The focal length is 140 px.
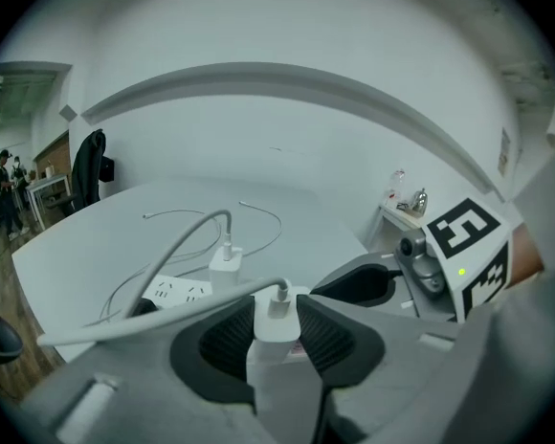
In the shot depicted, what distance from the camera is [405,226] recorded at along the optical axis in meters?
0.74

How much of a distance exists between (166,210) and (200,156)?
78.8 centimetres

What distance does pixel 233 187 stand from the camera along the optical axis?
2.468 feet

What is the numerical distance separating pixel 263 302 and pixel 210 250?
206 millimetres

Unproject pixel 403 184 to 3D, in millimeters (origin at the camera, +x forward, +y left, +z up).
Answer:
(928, -1002, 311)

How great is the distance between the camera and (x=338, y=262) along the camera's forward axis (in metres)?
0.30

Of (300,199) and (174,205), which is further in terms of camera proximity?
(300,199)

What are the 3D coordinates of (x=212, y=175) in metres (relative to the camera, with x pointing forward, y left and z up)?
(1.038, 0.497, 0.363)

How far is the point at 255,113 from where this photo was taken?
0.85 meters

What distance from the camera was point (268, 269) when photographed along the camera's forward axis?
0.26 meters

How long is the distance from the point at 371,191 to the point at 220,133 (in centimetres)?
120.6

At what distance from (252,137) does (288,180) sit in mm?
397

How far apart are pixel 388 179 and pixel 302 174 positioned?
678 millimetres

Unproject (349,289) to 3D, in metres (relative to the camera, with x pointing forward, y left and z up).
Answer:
(0.155, -0.089, -0.082)

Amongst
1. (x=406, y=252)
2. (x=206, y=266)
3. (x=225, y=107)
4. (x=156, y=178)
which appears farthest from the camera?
(x=156, y=178)

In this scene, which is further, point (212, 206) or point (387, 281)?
point (212, 206)

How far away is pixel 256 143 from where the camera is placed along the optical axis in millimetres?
933

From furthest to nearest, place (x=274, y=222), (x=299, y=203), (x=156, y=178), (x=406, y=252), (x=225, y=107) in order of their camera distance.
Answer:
(x=156, y=178) > (x=225, y=107) > (x=299, y=203) > (x=274, y=222) > (x=406, y=252)

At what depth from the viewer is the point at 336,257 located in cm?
31.7

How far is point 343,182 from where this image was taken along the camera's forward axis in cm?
99.4

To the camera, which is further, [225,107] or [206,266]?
[225,107]

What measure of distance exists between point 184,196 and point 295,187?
73.1cm

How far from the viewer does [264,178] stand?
3.360ft
